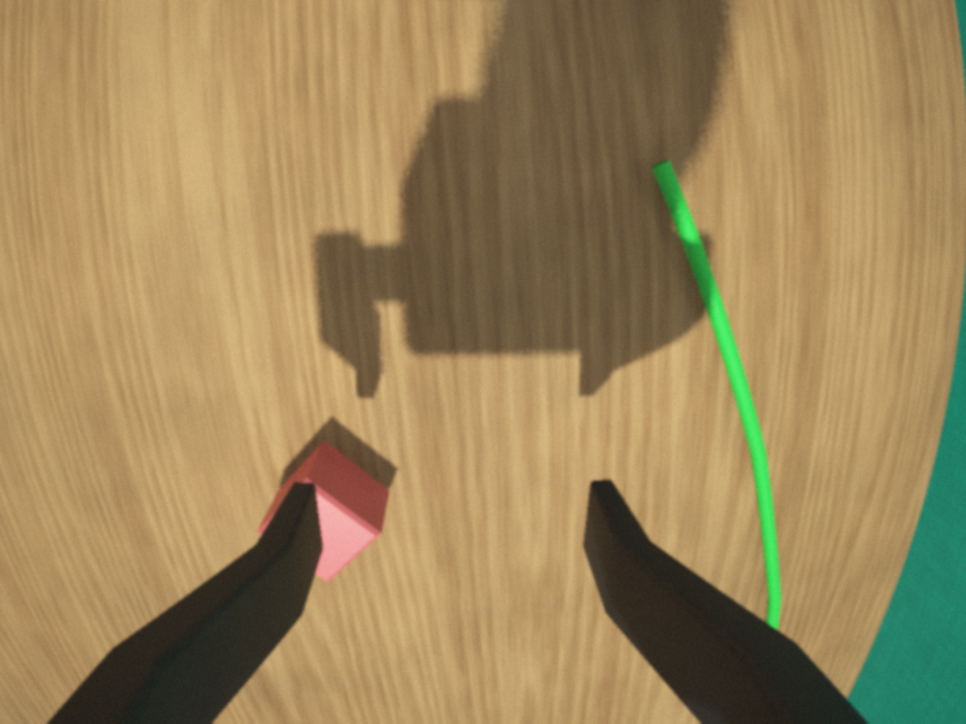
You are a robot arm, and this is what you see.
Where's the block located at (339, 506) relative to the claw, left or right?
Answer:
left
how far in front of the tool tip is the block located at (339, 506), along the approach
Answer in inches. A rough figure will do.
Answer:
1 inch
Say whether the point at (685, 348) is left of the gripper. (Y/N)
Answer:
N
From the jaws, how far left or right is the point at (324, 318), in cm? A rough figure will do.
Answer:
left 4 centimeters
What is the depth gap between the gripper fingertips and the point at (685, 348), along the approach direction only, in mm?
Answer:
57 millimeters
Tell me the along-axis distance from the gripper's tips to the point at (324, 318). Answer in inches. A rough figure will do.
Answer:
2 inches
